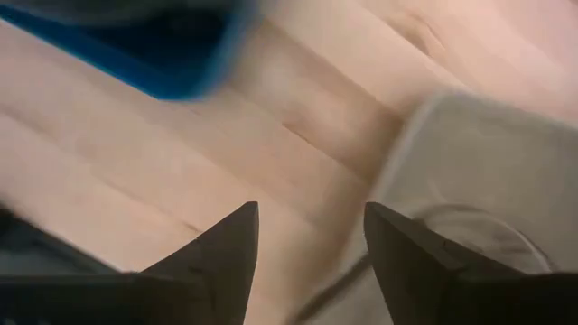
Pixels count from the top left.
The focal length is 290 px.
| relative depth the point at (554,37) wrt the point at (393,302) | 0.110 m. |
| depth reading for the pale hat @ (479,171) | 0.204 m. |
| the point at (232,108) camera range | 0.194 m. |
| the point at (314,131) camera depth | 0.197 m. |
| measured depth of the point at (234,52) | 0.186 m. |
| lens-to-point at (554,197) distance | 0.211 m. |
